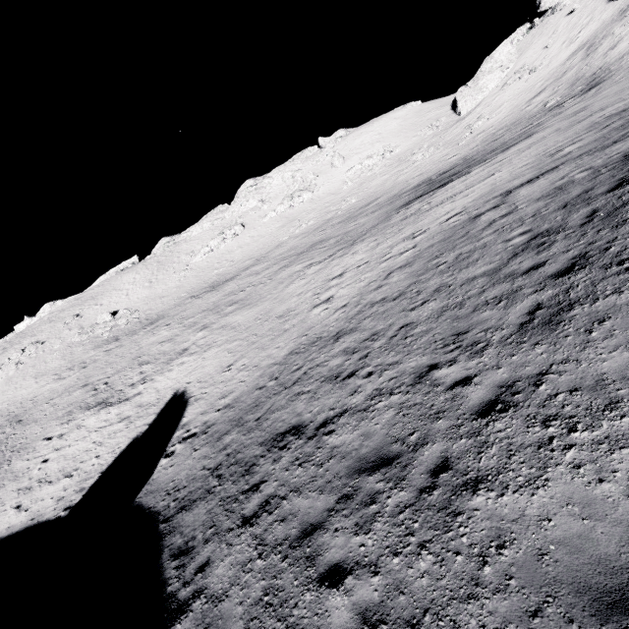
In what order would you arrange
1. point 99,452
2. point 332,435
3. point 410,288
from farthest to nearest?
1. point 99,452
2. point 410,288
3. point 332,435

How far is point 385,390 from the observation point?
820 centimetres

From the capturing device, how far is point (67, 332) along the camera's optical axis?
167ft

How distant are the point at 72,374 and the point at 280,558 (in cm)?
4279

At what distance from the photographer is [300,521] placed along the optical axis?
6379 mm

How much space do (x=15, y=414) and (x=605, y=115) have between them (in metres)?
54.7

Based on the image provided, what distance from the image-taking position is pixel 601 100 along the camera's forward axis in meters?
22.5

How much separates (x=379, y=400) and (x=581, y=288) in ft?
16.2

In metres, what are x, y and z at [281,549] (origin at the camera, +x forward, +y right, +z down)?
(6.06, -0.63, 4.54)

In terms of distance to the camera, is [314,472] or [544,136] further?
[544,136]

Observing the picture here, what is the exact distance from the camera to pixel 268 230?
59.3 metres

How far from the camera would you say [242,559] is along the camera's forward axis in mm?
6559

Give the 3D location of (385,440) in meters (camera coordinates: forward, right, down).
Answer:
(6.67, 1.51, 2.68)

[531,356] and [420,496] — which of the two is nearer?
[420,496]

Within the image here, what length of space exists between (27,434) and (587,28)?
75.7 m

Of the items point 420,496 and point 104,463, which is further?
point 104,463

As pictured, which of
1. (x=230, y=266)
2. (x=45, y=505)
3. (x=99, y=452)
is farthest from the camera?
(x=230, y=266)

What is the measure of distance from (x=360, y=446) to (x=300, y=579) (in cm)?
266

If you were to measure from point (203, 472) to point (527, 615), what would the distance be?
35.4 feet

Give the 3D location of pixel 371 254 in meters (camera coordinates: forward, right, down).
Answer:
(21.05, 3.85, -4.04)

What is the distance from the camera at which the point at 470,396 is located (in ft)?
20.0

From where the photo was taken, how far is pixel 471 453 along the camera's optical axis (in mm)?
5047

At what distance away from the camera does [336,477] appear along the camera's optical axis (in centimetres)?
677
